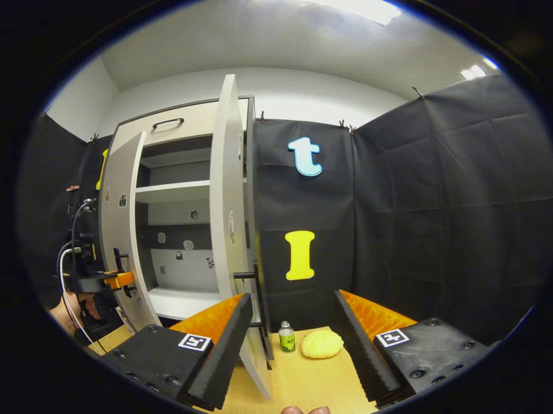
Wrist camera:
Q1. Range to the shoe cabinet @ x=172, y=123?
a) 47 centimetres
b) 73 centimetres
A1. a

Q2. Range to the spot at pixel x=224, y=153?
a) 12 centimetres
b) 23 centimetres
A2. b

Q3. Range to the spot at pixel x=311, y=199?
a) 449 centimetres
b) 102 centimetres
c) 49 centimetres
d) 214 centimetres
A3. b

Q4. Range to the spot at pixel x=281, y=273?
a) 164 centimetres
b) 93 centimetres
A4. b

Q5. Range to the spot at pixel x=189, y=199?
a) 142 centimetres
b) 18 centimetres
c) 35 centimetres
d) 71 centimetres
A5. d

